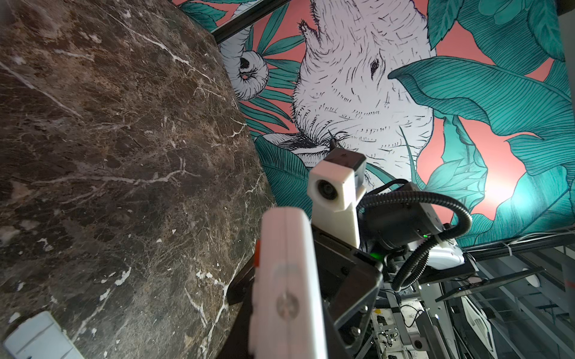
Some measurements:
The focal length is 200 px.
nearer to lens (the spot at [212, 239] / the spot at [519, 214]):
the spot at [212, 239]
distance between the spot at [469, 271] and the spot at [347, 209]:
0.39 m
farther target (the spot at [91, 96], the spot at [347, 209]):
the spot at [91, 96]
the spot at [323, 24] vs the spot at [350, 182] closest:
the spot at [350, 182]
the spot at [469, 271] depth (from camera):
0.38 m
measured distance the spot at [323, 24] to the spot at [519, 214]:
0.89 m
